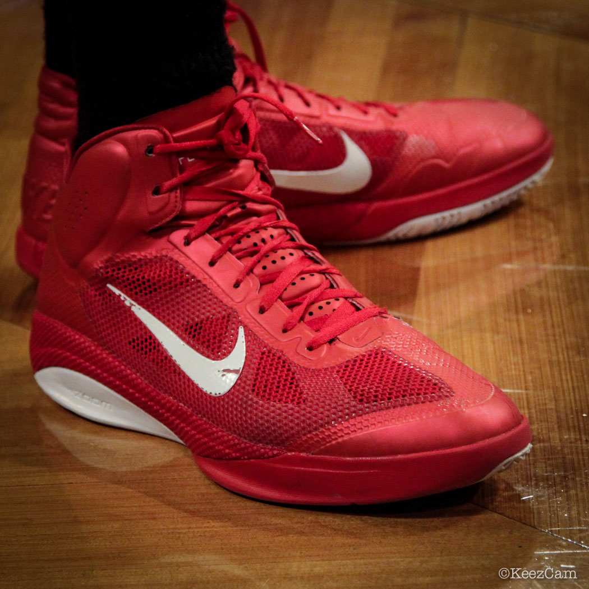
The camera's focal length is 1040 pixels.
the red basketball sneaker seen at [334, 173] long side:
33.8 cm.
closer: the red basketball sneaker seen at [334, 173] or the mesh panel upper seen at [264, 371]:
The mesh panel upper.
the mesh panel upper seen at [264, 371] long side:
17.9 cm.
